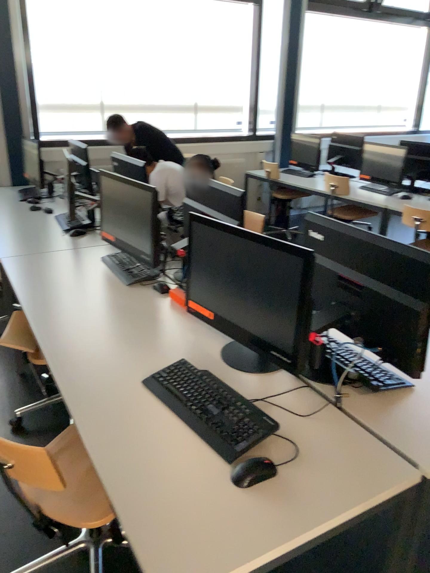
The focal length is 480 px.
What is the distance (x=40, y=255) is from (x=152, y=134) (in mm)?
2267

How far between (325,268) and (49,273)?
146cm

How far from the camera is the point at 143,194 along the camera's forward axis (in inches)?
92.3

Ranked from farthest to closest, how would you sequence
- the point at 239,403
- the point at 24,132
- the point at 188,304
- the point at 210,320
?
the point at 24,132
the point at 188,304
the point at 210,320
the point at 239,403

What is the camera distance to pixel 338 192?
15.3ft

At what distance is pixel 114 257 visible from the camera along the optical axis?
264 cm

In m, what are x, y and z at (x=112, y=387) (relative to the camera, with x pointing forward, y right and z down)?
(1.50, -0.32, 0.34)

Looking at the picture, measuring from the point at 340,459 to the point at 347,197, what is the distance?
3670 mm

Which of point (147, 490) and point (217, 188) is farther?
point (217, 188)

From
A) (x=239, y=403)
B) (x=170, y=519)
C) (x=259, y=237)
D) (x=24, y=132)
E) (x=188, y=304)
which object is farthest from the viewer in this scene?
(x=24, y=132)

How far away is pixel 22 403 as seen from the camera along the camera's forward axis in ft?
8.67

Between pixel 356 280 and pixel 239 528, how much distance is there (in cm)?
84

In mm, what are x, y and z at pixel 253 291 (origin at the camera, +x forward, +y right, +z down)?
(1520, 124, 34)

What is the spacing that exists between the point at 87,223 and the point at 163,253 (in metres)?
1.06

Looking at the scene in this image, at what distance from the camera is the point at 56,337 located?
177cm

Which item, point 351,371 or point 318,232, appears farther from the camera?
point 318,232

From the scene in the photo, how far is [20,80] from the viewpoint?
4.40 metres

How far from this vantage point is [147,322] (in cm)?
194

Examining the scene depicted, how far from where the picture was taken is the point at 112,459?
47.1 inches

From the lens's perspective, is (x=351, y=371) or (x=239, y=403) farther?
(x=351, y=371)

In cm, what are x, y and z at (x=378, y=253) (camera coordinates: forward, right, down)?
(148, 51, -8)

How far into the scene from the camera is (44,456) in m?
1.26

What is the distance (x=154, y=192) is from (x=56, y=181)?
210 cm
